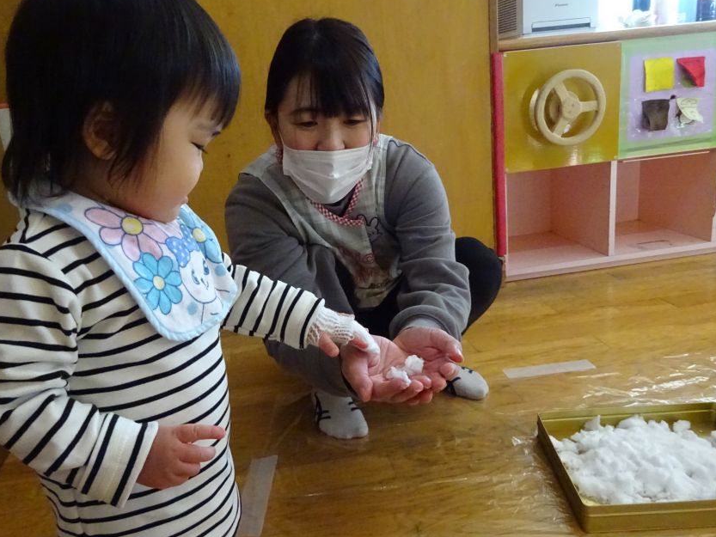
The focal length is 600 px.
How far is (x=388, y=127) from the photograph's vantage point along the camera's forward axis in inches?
60.3

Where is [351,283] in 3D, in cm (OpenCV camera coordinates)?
(-1, 3, 112)

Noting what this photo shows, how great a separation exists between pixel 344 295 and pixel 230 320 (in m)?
0.42

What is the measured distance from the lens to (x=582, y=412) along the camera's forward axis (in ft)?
3.18

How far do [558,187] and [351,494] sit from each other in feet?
4.77

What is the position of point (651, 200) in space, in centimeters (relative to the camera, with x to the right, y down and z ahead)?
(100, -23, 208)

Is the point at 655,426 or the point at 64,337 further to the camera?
the point at 655,426

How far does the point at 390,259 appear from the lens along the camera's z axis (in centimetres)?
113

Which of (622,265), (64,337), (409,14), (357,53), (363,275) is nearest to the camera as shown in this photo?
(64,337)

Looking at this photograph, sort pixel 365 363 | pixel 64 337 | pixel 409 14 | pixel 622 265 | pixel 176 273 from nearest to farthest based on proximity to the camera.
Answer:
1. pixel 64 337
2. pixel 176 273
3. pixel 365 363
4. pixel 409 14
5. pixel 622 265

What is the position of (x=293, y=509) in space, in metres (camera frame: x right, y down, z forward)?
(-0.09, 0.35, 0.86)

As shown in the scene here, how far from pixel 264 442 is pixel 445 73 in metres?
1.00

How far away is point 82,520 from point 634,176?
2.09 metres

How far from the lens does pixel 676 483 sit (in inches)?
31.7

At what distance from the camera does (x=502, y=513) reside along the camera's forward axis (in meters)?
0.82

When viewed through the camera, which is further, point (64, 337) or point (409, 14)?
point (409, 14)

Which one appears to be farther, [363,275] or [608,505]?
[363,275]

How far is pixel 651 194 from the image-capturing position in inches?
81.7

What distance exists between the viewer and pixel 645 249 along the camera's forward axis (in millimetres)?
1835

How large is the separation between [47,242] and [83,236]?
0.03m

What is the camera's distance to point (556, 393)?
1107 mm

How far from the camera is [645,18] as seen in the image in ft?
5.90

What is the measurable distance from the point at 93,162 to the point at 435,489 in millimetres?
659
